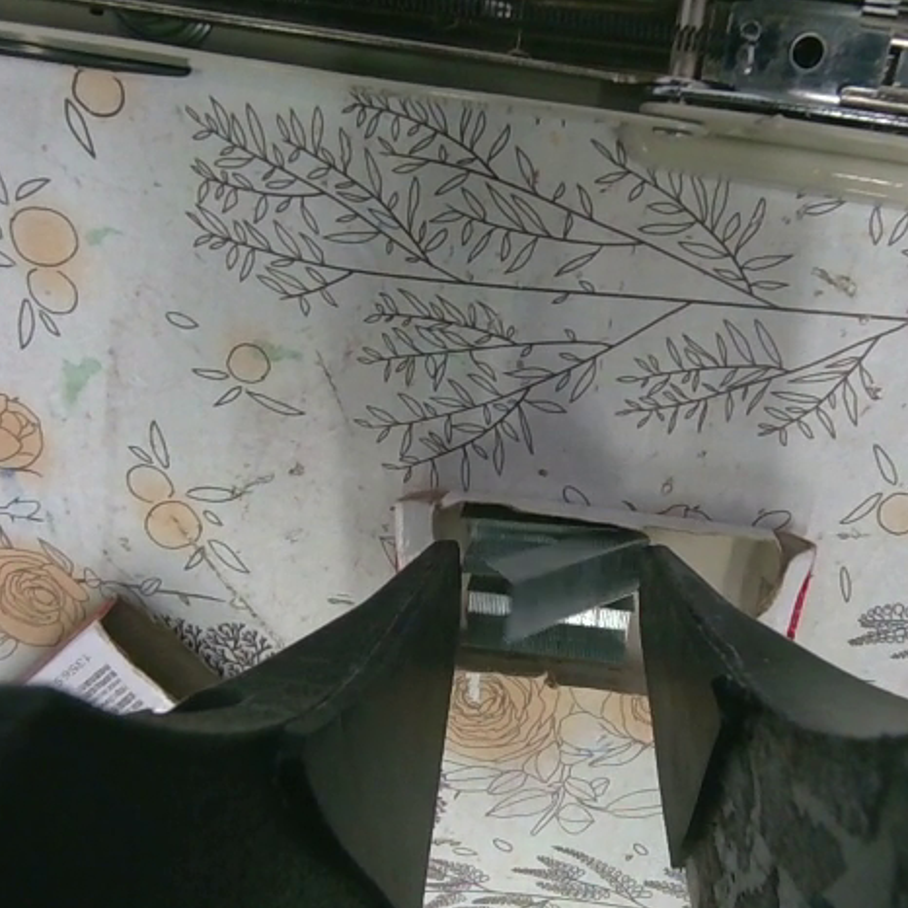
sideways offset of the sleeve seen at [88, 667] from fingertips = 9.7 cm to the left
lateral correction for the stapler seen at [799, 73] = right
fingertip advance needed to reach the stapler seen at [799, 73] = 2.3 cm
the staples seen at [550, 579] distance (gripper tips) = 0.3 cm
